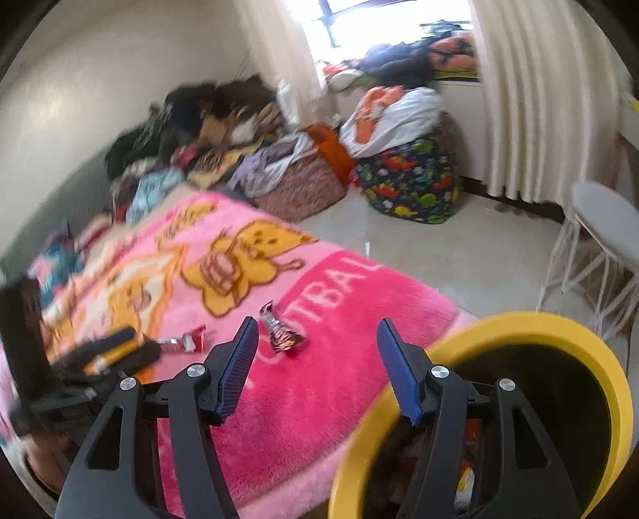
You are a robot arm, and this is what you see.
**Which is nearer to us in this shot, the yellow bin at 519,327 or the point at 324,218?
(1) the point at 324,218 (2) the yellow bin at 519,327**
(2)

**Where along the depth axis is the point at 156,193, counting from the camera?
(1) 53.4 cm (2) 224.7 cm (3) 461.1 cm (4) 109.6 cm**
(4)

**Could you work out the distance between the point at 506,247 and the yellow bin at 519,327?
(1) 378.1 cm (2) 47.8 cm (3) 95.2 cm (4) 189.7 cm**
(3)

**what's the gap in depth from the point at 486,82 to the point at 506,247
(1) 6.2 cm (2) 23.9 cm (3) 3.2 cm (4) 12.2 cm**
(2)

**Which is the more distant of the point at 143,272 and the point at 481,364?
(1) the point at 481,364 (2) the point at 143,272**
(2)

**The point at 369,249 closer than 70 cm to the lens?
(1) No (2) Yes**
(1)

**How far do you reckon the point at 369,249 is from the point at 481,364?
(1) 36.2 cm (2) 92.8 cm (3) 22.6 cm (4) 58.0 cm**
(2)

